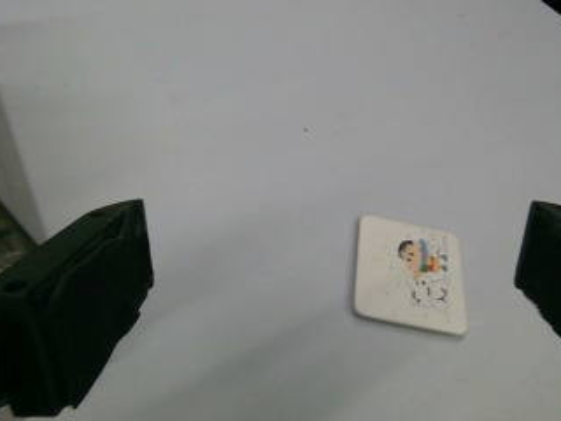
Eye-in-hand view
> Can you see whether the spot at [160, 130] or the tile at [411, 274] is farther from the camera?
the spot at [160, 130]
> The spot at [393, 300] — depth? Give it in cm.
around 18 centimeters
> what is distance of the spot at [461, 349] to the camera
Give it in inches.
around 7 inches
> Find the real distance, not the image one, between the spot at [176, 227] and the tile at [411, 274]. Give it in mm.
around 119 millimeters
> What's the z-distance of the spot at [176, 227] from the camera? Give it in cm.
around 19 centimeters
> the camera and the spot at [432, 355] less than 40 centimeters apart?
yes
